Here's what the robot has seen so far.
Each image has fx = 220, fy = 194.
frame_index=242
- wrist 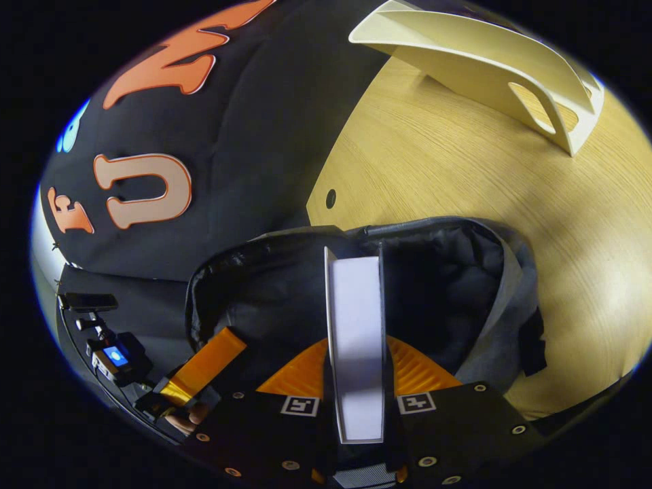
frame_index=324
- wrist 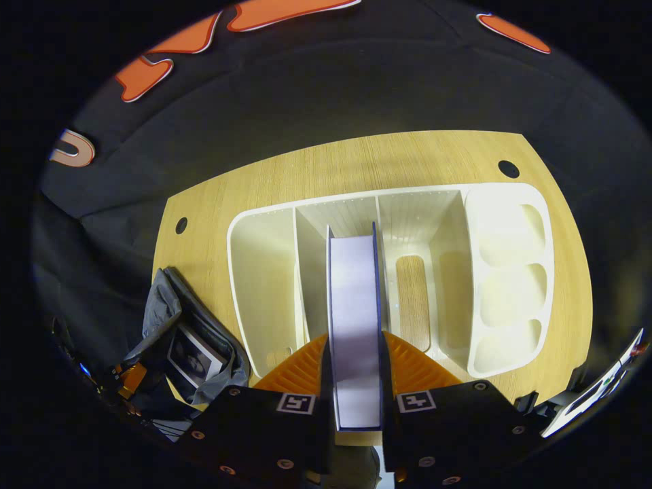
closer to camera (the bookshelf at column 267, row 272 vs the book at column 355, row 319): the book
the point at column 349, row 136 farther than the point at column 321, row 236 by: 0.145m
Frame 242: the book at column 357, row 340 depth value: 0.111m
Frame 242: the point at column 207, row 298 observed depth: 0.157m
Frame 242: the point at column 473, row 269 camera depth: 0.180m
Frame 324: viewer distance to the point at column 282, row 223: 0.238m
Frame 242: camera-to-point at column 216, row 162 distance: 0.464m
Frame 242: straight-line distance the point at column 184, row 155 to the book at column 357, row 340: 0.556m
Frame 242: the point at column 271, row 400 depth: 0.062m
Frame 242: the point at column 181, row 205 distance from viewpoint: 0.525m
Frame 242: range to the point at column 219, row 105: 0.332m
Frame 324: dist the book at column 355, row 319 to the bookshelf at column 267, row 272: 0.199m
